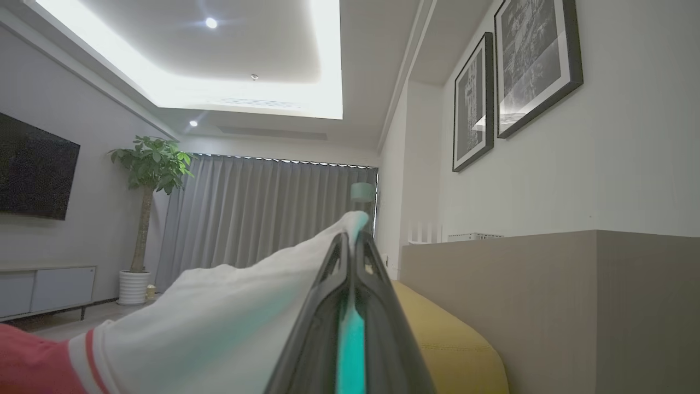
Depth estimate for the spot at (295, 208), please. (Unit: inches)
Its depth is about 157.6 in.

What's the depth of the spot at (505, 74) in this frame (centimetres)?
It's 115.1 cm away.

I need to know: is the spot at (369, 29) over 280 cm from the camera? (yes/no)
No.

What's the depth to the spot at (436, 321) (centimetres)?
Its depth is about 64.5 cm.

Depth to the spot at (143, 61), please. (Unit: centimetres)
About 274.8 cm from the camera.

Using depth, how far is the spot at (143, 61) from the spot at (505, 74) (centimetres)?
Best guess: 343.9 cm.

